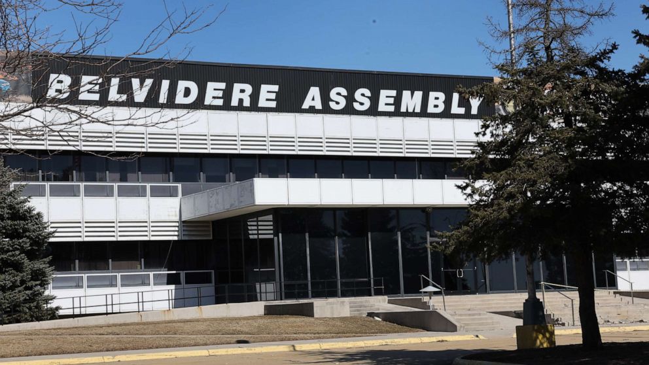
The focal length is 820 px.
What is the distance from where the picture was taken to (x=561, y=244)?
1555 cm

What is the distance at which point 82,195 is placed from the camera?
33438 mm

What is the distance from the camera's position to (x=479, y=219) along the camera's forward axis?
15906 mm

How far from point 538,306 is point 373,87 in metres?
22.2

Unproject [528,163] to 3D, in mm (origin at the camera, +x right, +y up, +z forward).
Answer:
(4016, 379, 16094)

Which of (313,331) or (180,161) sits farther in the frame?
(180,161)

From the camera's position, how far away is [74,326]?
27859 millimetres

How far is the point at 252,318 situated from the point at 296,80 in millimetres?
12729

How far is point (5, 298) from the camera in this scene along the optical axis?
93.3 ft

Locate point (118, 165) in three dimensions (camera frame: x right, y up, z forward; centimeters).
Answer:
(-861, 72, 3419)

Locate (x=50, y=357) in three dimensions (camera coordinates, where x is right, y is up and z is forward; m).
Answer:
(-6.36, -4.06, 19.03)

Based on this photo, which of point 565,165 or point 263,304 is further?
point 263,304

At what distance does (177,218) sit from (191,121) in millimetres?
4188

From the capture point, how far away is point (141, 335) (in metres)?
23.9

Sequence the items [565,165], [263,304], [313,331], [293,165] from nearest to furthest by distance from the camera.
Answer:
[565,165] < [313,331] < [263,304] < [293,165]

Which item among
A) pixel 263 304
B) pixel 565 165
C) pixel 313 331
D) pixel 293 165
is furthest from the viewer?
pixel 293 165

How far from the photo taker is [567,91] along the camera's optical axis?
53.0ft

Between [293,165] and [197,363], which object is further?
[293,165]

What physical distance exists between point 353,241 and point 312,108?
7.38m

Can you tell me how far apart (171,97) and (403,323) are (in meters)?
14.6

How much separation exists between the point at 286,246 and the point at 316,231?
4.75 ft

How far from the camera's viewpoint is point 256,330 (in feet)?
82.8

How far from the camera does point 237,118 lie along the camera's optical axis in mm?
35406
